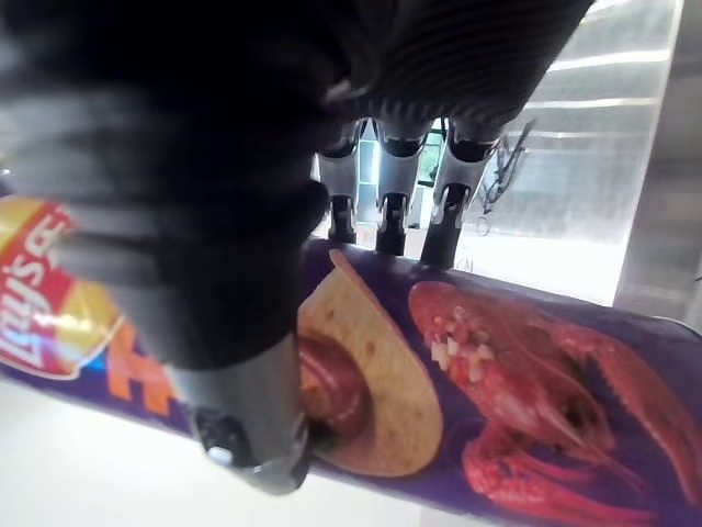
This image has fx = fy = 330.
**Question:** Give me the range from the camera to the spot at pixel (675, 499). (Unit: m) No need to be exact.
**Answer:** Measured from the camera, the spot at pixel (675, 499) is 0.08 m away.

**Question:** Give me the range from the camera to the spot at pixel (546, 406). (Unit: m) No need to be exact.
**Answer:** Measured from the camera, the spot at pixel (546, 406) is 0.09 m away.

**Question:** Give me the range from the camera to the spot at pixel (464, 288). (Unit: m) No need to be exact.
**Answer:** Measured from the camera, the spot at pixel (464, 288) is 0.11 m away.

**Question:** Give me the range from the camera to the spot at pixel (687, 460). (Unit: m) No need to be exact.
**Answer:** Measured from the camera, the spot at pixel (687, 460) is 0.08 m away.

